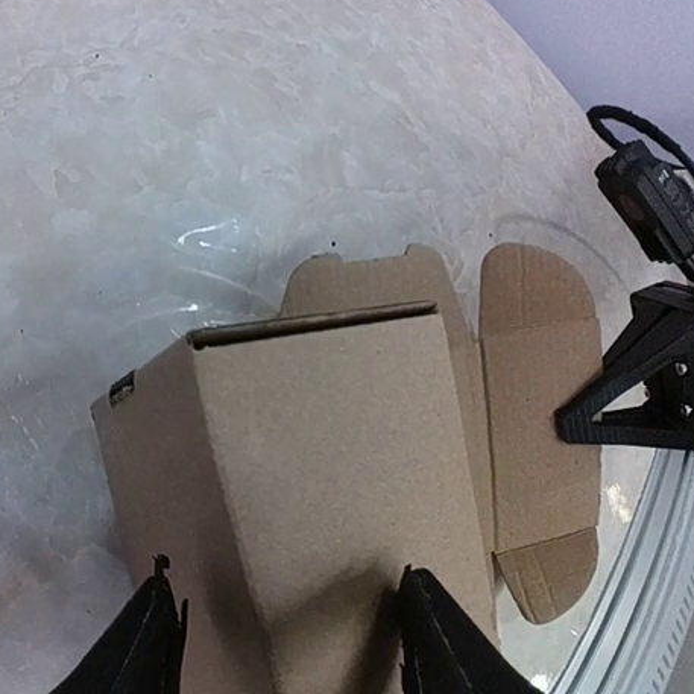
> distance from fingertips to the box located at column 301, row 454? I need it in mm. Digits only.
28
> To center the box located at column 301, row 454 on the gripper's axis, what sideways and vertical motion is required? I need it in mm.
right 2, up 25
